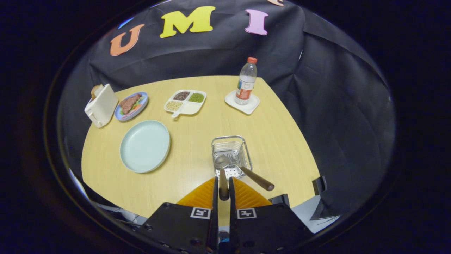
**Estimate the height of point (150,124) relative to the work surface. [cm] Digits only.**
2.3

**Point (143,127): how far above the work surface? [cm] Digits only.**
1.7

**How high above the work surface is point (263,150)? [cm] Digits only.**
0.0

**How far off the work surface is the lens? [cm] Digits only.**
32.3

